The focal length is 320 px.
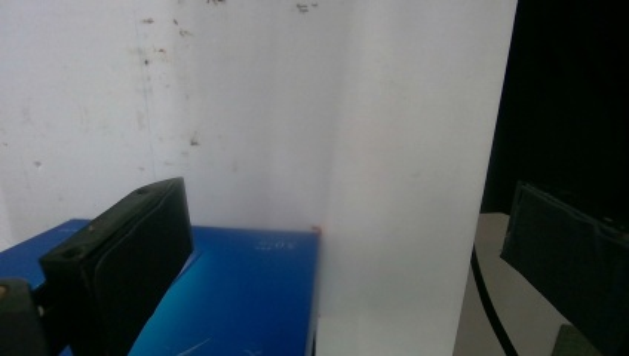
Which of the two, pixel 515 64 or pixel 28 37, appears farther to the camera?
pixel 515 64

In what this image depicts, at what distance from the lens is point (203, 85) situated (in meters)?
0.270

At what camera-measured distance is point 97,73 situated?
0.272 m

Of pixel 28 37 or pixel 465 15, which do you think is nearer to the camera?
pixel 465 15

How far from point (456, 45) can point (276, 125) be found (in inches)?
6.17

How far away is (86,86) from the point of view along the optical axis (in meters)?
0.276

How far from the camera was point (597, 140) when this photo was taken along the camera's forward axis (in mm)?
354

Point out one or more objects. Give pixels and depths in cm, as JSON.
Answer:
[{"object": "blue box", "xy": [245, 297], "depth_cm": 21.1}]

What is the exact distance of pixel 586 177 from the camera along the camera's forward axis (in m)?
0.368

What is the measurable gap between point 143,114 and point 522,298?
1.289 meters

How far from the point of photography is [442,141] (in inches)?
10.69

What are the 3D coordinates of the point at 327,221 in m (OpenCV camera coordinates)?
(0.011, 0.040, 0.298)

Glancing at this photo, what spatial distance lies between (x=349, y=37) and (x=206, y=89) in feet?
0.409

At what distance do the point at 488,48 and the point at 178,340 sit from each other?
29.3 cm

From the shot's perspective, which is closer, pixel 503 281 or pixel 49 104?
pixel 49 104

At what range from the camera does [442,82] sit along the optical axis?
0.258 m

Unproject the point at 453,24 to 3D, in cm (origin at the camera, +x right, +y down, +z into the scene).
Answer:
(10.6, -11.8, 24.6)

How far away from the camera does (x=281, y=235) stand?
293mm
